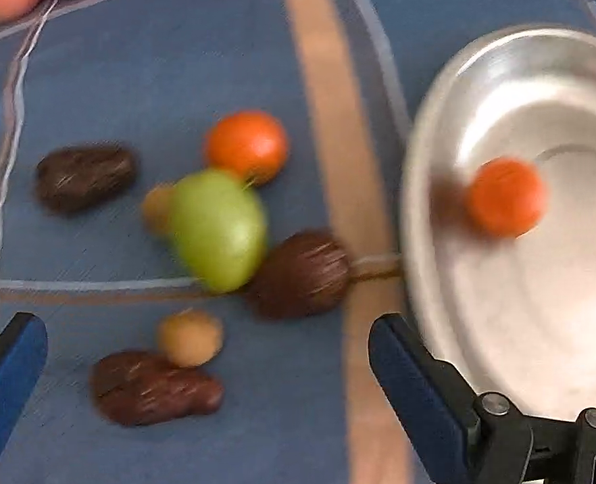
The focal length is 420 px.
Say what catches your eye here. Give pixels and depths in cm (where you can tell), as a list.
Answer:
- dark brown fruit [157, 389]: 14.9 cm
- steel bowl [565, 63]
- small tan fruit [190, 336]: 15.9 cm

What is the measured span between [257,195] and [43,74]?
0.180m

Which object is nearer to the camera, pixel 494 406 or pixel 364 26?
pixel 494 406

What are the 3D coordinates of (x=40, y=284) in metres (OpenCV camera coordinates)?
(-0.133, 0.026, 0.187)

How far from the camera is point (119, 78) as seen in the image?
21.9 cm

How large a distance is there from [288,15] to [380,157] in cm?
10.5

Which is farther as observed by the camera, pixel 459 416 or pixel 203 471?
pixel 203 471

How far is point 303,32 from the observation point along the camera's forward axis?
0.216 meters

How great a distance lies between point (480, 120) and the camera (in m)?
0.192

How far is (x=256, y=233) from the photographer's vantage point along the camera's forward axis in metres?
0.163

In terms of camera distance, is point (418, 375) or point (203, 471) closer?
point (418, 375)

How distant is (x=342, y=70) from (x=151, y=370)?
0.564ft

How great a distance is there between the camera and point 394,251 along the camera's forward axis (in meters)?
0.184

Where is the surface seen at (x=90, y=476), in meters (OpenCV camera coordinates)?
(-0.091, 0.116, 0.158)

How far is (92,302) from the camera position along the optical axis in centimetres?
18.4

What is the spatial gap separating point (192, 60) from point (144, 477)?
223 mm

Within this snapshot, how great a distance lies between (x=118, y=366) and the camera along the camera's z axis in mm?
150

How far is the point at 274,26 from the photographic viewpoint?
0.219 meters
